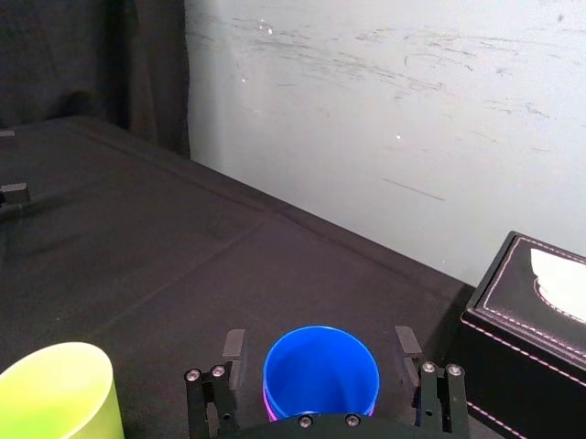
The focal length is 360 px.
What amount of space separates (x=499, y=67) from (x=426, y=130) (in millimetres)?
139

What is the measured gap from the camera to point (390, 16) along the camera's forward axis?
0.570m

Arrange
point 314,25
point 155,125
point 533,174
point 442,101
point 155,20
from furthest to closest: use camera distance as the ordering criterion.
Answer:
1. point 155,125
2. point 155,20
3. point 314,25
4. point 442,101
5. point 533,174

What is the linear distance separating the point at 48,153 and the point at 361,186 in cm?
57.9

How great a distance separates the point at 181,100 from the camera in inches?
31.76

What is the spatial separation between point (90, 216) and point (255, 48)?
506mm

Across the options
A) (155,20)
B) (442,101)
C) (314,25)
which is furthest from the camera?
(155,20)

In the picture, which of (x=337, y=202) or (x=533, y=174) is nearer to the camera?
(x=533, y=174)

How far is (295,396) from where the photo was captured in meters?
0.253

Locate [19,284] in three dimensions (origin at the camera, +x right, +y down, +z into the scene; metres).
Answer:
(-0.283, 0.061, 0.365)

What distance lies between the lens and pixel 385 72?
0.614 metres

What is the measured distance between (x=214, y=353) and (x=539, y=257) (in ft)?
0.875

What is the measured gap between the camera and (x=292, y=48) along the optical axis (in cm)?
70.9

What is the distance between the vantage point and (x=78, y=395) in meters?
0.228

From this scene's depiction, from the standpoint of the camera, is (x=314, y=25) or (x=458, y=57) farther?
(x=314, y=25)

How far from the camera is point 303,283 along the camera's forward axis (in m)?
0.387

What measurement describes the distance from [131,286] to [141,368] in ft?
0.337

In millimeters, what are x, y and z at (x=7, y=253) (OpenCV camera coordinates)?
(-325, 32, 401)

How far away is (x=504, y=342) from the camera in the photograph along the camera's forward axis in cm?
23.0

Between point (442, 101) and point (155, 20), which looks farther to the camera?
point (155, 20)

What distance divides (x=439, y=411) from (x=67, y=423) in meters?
0.229

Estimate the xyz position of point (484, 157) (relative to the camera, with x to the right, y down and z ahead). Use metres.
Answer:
(0.298, -0.107, 0.568)

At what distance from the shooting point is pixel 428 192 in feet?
2.143
